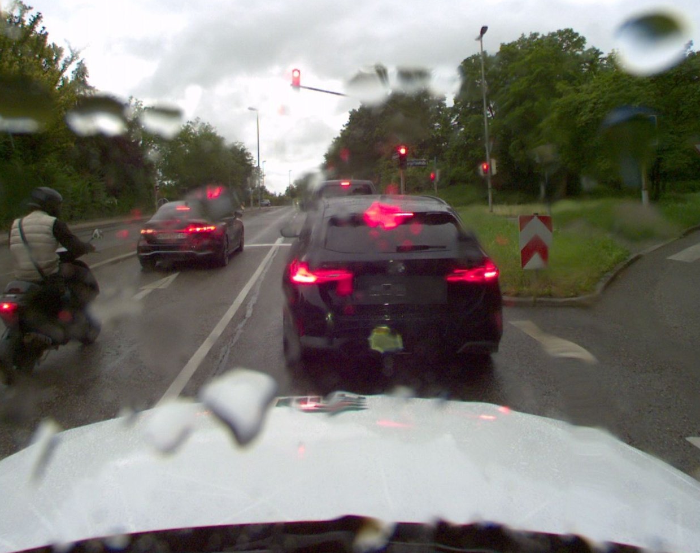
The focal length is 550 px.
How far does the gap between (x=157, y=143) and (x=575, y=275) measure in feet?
229

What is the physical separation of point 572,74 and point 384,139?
84.1ft

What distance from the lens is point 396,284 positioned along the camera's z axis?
4351mm

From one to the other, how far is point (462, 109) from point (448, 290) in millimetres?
48745

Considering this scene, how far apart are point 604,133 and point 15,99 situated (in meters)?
25.1

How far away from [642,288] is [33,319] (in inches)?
308

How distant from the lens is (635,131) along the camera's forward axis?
15.8 meters

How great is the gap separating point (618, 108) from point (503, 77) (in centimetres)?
3230

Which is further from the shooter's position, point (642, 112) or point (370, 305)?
point (642, 112)

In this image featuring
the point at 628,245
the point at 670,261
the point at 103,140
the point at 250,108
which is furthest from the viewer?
the point at 250,108

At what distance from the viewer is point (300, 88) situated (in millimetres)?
18472

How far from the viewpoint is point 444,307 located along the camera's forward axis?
4360 millimetres

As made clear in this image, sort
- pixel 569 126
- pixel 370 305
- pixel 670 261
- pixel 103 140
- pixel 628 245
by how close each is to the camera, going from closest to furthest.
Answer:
pixel 370 305
pixel 670 261
pixel 628 245
pixel 569 126
pixel 103 140

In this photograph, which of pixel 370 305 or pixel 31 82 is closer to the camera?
pixel 370 305

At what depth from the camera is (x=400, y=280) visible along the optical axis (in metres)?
4.36

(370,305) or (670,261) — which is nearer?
(370,305)

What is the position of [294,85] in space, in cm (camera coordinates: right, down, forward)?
(-200, -667, 1846)

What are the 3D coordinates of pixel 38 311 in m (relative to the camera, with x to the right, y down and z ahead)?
(-2.71, 0.29, 4.68)

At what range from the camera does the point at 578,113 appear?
1849 cm

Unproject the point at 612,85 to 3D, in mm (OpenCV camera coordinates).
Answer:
(8493, -6172, 17638)

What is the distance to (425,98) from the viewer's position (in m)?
57.3

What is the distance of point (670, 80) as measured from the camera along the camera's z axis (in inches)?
744

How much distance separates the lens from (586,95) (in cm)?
1838
